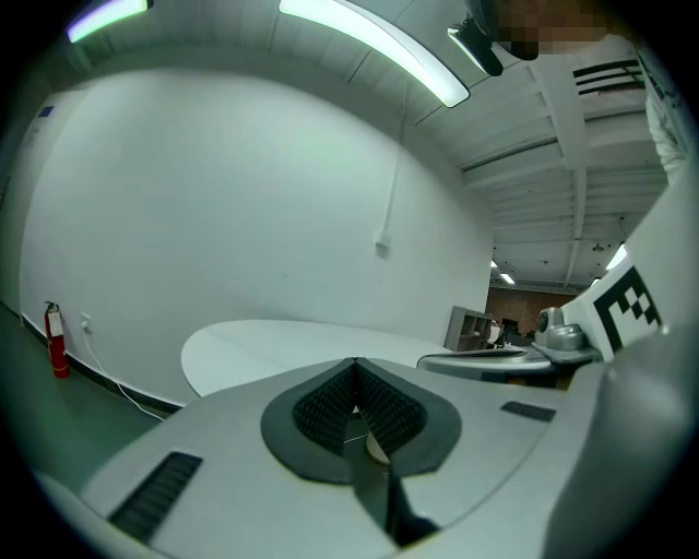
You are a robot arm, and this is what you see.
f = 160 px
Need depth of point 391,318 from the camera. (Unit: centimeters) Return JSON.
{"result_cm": 111.2}
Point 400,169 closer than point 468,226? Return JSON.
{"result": true}
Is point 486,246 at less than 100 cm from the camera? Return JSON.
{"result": false}
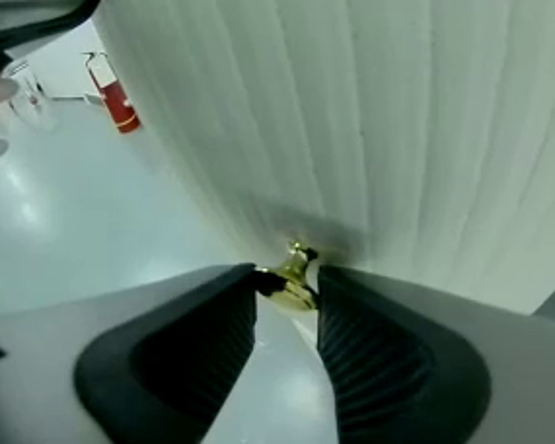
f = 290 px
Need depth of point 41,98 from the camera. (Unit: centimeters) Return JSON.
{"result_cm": 281.4}
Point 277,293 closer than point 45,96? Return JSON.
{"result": true}
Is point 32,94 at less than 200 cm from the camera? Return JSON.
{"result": false}
